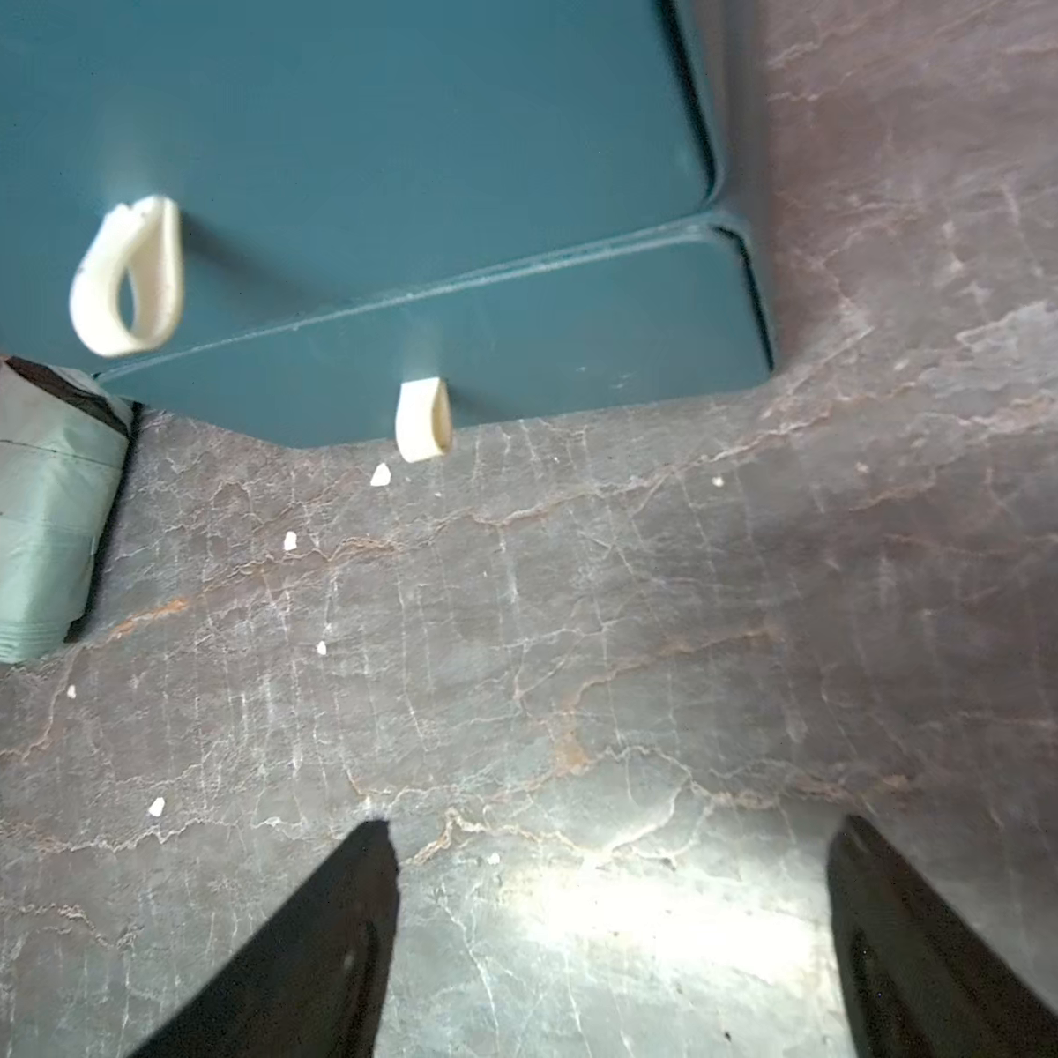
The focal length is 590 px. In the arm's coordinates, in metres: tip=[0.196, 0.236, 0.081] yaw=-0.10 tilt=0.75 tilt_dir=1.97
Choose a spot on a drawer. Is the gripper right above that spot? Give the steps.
Drawer: pixel (392, 145)
Going straight down, the gripper lands at: (715, 767)
Error right in the image ≈ -0.020 m
Error up in the image ≈ 0.100 m
Image right, in the arm's axes = (cos(yaw), sin(yaw)) = (cos(-0.10), sin(-0.10)) = (0.995, -0.100)
Image up, in the arm's axes = (-sin(yaw), cos(yaw)) = (0.100, 0.995)
Move = error right · image right + error up · image up = -0.020 · (0.995, -0.100) + 0.100 · (0.100, 0.995) = (-0.010, 0.102) m
Target = tip + move = (0.196, 0.236) + (-0.010, 0.102) = (0.186, 0.338) m
Distance to move = √((-0.010)² + 0.102²) = 0.102 m
Lined up (within 0.02 m)? 0.102 ≥ 0.02, so no
